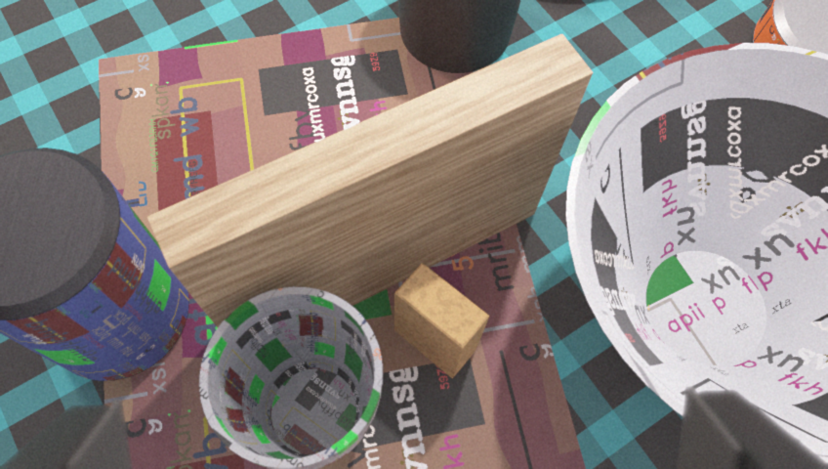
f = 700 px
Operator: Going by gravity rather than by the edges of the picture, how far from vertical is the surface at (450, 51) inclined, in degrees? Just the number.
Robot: 2
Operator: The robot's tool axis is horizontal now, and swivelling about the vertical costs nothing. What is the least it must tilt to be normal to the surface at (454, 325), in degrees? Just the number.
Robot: 90
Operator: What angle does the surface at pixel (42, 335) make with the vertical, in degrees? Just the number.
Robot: 0
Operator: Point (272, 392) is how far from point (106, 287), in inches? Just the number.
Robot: 4.1
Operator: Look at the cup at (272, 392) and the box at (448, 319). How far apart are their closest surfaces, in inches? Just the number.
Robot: 0.9
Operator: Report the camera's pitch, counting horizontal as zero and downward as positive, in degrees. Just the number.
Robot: 66
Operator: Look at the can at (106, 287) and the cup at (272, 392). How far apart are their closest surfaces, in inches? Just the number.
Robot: 1.8
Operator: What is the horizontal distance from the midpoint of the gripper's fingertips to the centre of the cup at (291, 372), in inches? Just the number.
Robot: 2.6
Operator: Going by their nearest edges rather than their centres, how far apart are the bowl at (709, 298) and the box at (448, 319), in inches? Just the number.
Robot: 1.8
